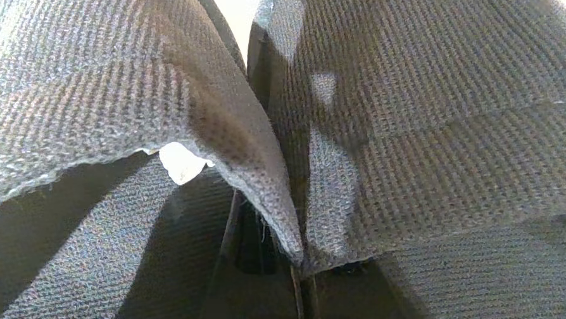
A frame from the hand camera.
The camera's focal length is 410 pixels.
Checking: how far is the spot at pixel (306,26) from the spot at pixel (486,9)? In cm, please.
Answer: About 4.9 cm, straight-line.
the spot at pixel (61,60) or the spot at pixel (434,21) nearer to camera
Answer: The spot at pixel (61,60), it seems.
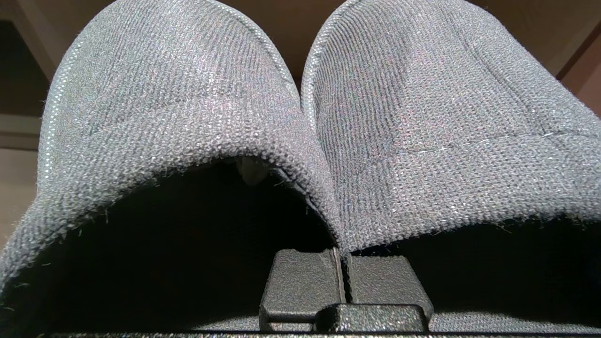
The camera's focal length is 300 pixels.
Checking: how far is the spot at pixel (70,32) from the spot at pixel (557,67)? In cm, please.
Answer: About 114.4 cm, straight-line.
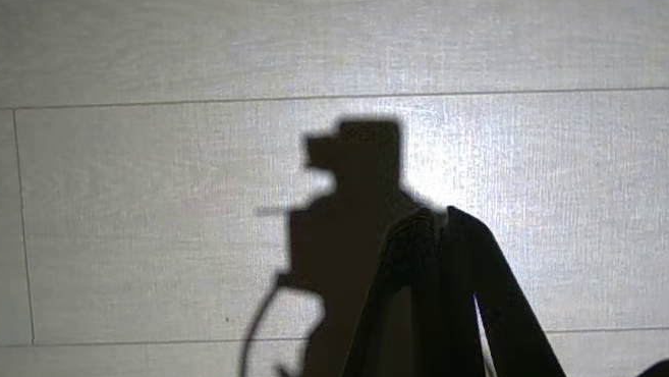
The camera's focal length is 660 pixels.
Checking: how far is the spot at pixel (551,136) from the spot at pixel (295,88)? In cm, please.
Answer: About 20.9 cm, straight-line.
